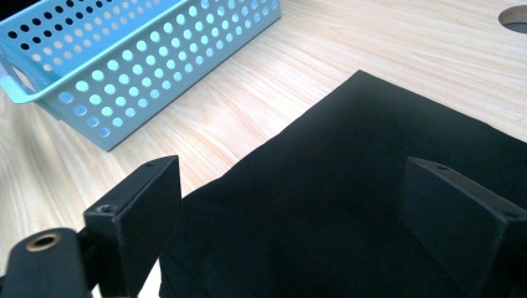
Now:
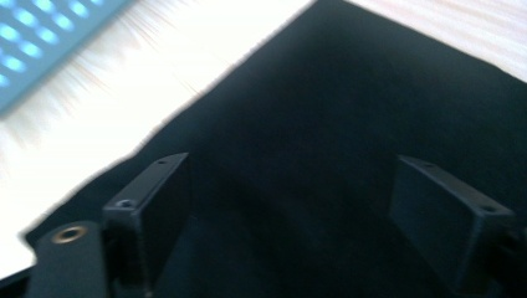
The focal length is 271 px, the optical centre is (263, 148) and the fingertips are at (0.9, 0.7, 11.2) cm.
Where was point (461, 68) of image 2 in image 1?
[463, 125]
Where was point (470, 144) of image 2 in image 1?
[473, 177]
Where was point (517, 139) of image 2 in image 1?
[507, 173]
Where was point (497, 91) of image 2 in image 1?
[490, 140]
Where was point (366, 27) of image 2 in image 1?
[391, 94]
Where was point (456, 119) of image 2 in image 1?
[461, 159]
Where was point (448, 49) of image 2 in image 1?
[452, 111]
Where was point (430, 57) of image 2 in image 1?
[439, 116]
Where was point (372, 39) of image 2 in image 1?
[396, 102]
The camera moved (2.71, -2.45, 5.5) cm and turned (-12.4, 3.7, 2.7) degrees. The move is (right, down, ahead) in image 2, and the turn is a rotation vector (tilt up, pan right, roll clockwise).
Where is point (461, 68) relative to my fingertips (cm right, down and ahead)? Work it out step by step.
In image 1: (463, 125)
Lens distortion: small
Without the rotation = (463, 125) rotated by (12.4, -3.7, -2.7) degrees = (443, 57)
Disparity in x = 443 − 461 = -18 px
Pixels from centre = 443 − 263 = 180 px
Depth = (focal length × move right − pixels from centre × move ahead) ÷ disparity = (271 × 2.71 − 180 × 5.5) ÷ (-18) = (734.41 − 990) ÷ (-18) = -255.59 ÷ (-18) = 14.2 cm
Right of the camera = (x − centre x) × depth ÷ focal length = (461 − 263) × 14.2 ÷ 271 = 10.4 cm
Down from the camera = (y − centre y) × depth ÷ focal length = (68 − 148) × 14.2 ÷ 271 = -4.2 cm
Offset = (right, down, depth) − fingertips = (10.4, -4.2, 14.2) − (0.9, 0.7, 11.2) = (9.5, -4.9, 3.0) cm
Between the fingers? no
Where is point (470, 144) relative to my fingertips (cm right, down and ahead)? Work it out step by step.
In image 1: (473, 177)
Lens distortion: small
Without the rotation = (473, 177) rotated by (12.4, -3.7, -2.7) degrees = (447, 109)
Disparity in y = 109 − 144 = -35 px
Pixels from centre = 109 − 148 = -39 px
Depth = (focal length × move down − pixels from centre × move ahead) ÷ disparity = (271 × (-2.45) − (-39) × 5.5) ÷ (-35) = (-663.95 − (-214.5)) ÷ (-35) = -449.45 ÷ (-35) = 12.8 cm
Right of the camera = (x − centre x) × depth ÷ focal length = (470 − 263) × 12.8 ÷ 271 = 9.8 cm
Down from the camera = (y − centre y) × depth ÷ focal length = (144 − 148) × 12.8 ÷ 271 = -0.2 cm
Offset = (right, down, depth) − fingertips = (9.8, -0.2, 12.8) − (0.9, 0.7, 11.2) = (8.9, -0.9, 1.6) cm
Between the fingers? no
